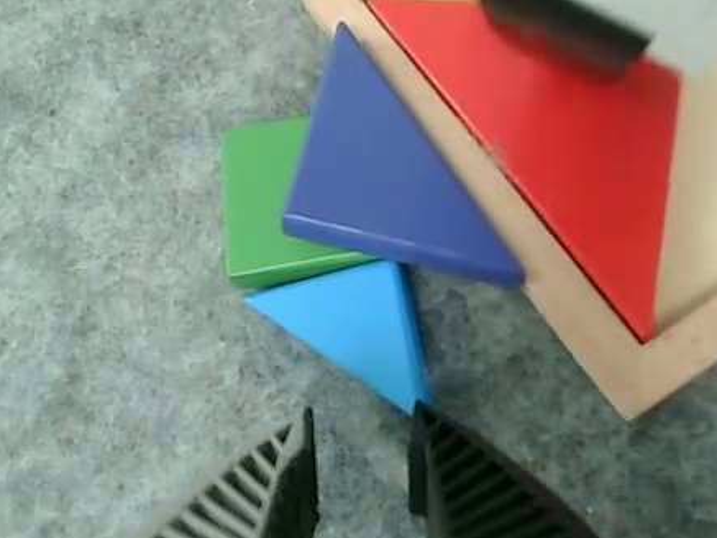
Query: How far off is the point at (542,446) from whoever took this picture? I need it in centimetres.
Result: The point at (542,446) sits about 13.1 cm away.
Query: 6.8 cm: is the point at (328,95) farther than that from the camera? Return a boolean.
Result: true
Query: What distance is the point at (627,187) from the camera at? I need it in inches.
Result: Its depth is about 5.4 in.
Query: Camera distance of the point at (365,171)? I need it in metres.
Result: Somewhere near 0.140 m.
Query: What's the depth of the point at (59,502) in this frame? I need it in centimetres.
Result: 15.1 cm from the camera.
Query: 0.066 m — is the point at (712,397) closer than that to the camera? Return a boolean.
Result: false
